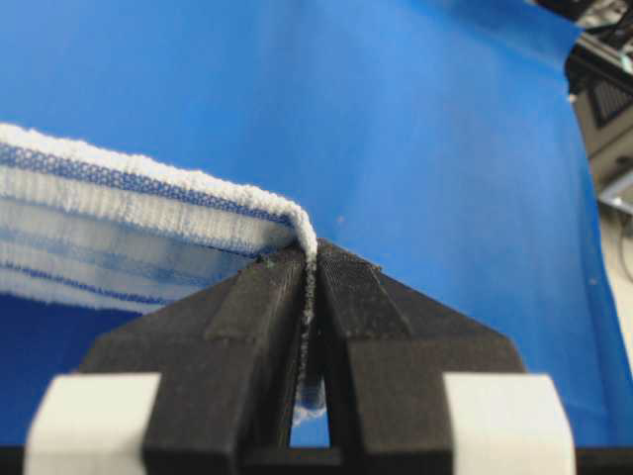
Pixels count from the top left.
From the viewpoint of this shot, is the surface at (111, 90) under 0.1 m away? No.
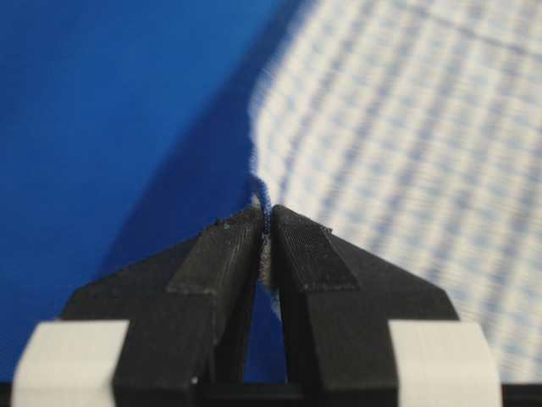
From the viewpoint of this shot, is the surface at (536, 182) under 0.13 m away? No.
